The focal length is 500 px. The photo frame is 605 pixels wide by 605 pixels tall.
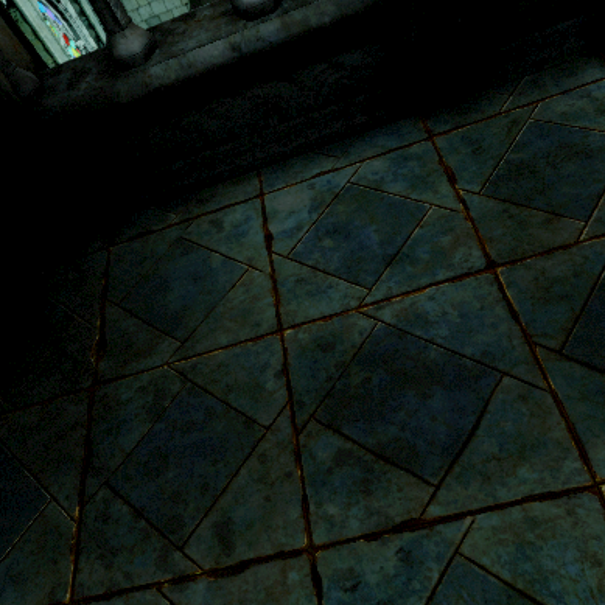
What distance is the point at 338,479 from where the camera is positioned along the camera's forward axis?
252cm

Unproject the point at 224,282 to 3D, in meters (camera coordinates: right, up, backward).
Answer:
(-0.56, 0.12, -3.65)

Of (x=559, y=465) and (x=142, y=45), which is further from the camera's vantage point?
(x=142, y=45)

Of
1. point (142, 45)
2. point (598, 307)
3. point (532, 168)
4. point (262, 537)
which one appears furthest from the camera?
point (142, 45)

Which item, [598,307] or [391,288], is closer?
[598,307]

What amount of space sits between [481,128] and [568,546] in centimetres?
294

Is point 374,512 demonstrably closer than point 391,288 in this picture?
Yes

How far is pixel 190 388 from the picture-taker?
10.4 ft

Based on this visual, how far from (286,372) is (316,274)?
762 millimetres

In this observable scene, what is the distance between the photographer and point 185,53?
146 inches

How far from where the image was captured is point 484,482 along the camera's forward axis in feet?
7.55

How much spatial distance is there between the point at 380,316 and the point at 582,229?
131 cm

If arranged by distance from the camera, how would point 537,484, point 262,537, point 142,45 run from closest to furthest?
point 537,484 → point 262,537 → point 142,45

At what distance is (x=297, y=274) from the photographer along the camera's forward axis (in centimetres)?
348

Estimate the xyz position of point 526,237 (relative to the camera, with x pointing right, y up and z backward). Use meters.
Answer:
(1.39, 0.38, -3.11)

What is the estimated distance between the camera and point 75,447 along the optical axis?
3156mm

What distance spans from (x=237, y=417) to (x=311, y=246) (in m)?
1.35

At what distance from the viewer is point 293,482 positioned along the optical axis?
2.58 meters

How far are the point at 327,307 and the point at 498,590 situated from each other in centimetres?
185

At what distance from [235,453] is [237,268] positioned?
4.70 ft

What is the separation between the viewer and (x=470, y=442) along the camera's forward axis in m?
2.44

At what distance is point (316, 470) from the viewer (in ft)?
8.49

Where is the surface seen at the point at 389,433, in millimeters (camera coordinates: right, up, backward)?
(469, -711, -2594)
